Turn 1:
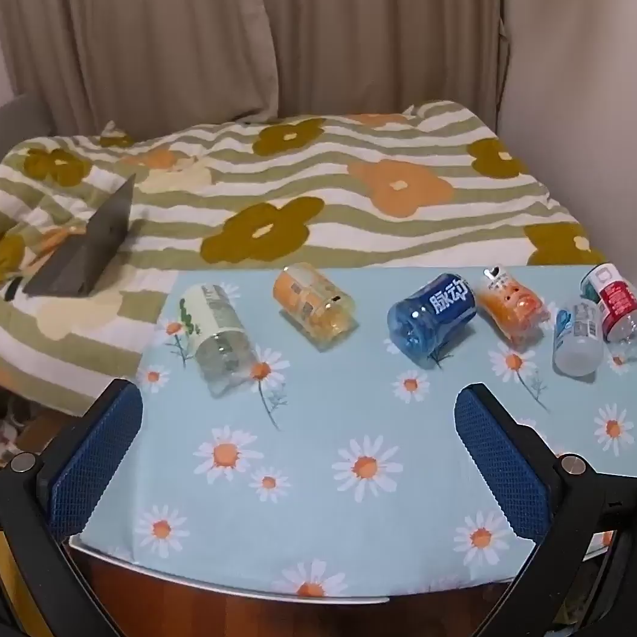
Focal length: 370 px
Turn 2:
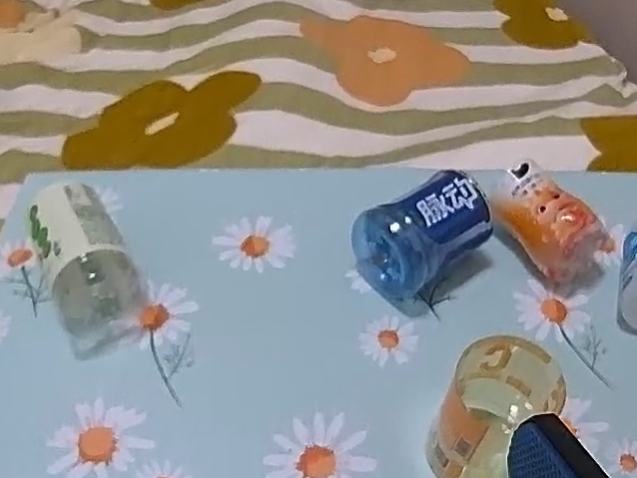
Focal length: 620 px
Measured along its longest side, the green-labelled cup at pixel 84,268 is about 121 mm.
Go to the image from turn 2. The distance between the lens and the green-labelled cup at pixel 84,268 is 387 mm.
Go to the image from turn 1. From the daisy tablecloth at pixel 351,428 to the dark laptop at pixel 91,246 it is 683 mm.
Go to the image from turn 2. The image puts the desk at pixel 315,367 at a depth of 390 mm.
